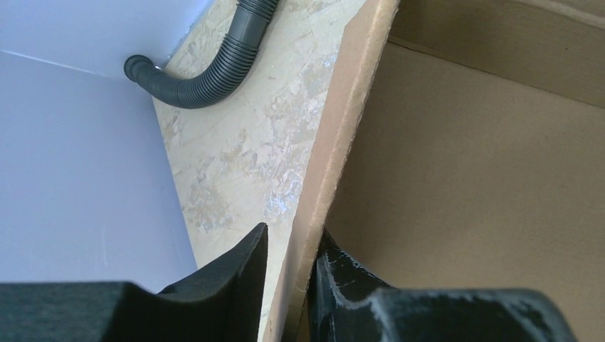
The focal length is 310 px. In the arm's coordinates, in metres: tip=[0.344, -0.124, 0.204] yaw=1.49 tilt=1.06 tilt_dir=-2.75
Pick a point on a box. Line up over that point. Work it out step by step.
Box: at (454, 185)
Going straight down, the gripper lands at: (418, 206)
Error right in the image: about 0.060 m
Error up in the image: about 0.019 m
Image right, in the arm's axes = (cos(yaw), sin(yaw)) = (cos(1.49), sin(1.49)) = (0.081, 0.997)
Image up, in the arm's axes = (-sin(yaw), cos(yaw)) = (-0.997, 0.081)
Move = error right * image right + error up * image up = 0.060 * (0.081, 0.997) + 0.019 * (-0.997, 0.081) = (-0.014, 0.061) m
New position = tip + move = (0.344, -0.124) + (-0.014, 0.061) = (0.330, -0.063) m
Length of the move = sqrt((-0.014)^2 + 0.061^2) = 0.063 m
Lined up already (within 0.02 m)? 0.063 >= 0.02, so no
